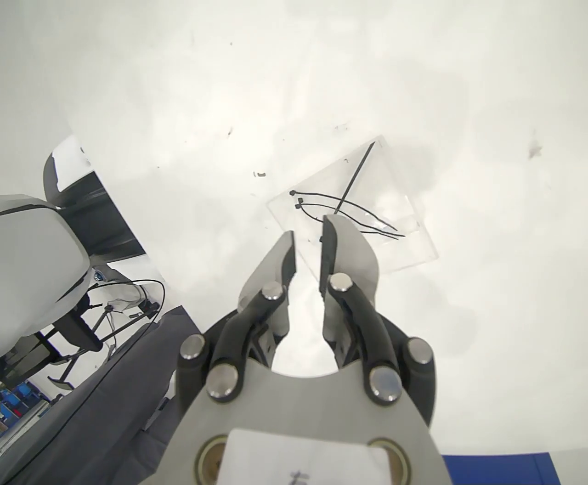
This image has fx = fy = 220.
How far is point (471, 344) from where the picture was taken in cm? Answer in JSON.
Answer: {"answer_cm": 21.0}
From point (521, 326), how far is point (486, 60) in cm? Answer in JSON.
Answer: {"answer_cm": 21.5}
What's the range from the camera to point (430, 173) in cm? Answer in JSON.
Answer: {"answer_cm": 15.6}
which is nearer, point (521, 326) or point (452, 169)
Answer in JSON.
Answer: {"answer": "point (452, 169)"}
